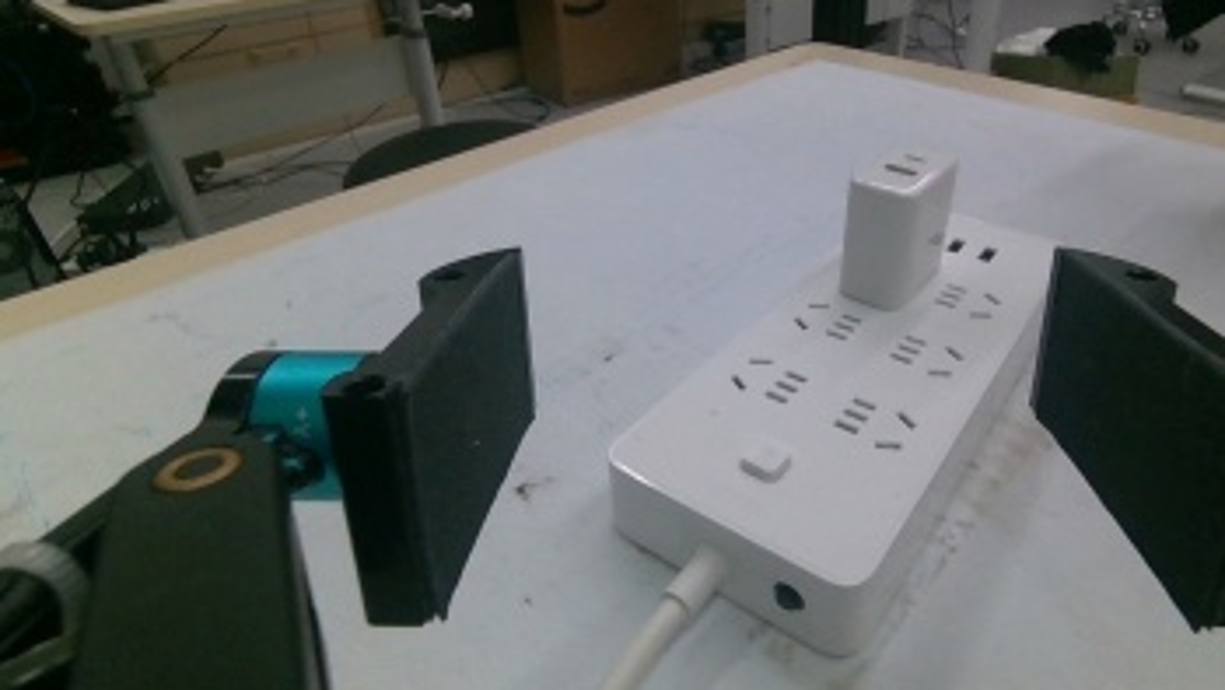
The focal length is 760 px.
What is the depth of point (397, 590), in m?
0.075
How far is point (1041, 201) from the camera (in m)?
0.443
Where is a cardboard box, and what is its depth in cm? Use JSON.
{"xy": [596, 1], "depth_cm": 262.9}
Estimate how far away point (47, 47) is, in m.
2.096
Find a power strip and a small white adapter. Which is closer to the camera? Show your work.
Power strip: at (792, 464), depth ≈ 22.4 cm
Small white adapter: at (901, 197), depth ≈ 26.8 cm
Comparison: 22.4 < 26.8
Answer: power strip
